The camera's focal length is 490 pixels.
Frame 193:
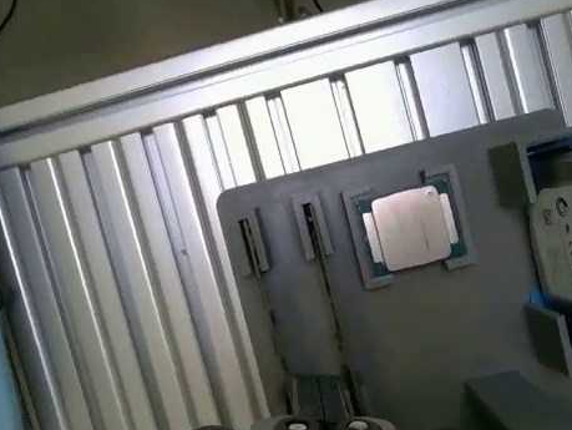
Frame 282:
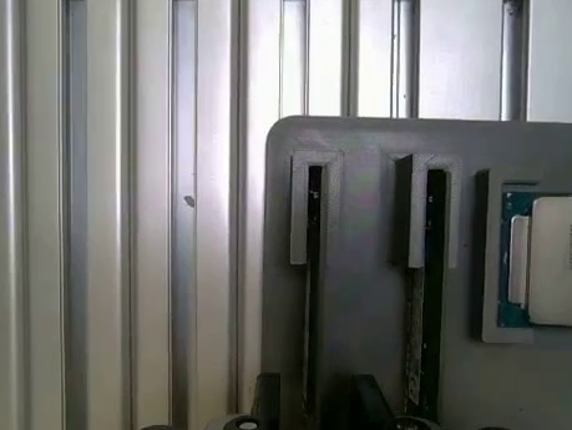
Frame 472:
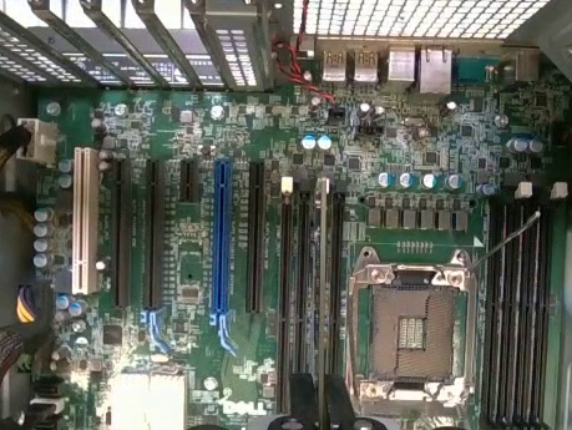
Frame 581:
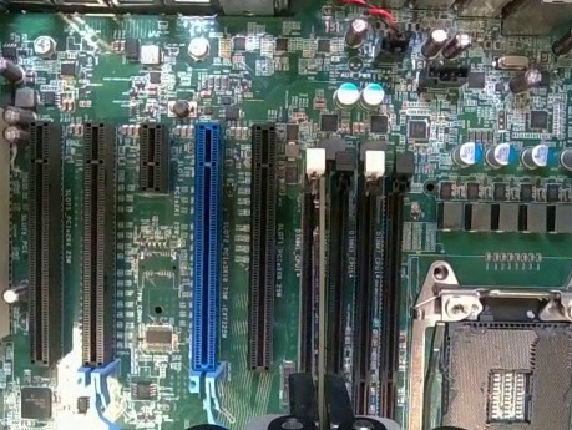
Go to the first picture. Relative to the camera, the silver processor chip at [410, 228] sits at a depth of 27cm.
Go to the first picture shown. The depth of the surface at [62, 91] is 30cm.
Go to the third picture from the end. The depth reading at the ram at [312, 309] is 16cm.
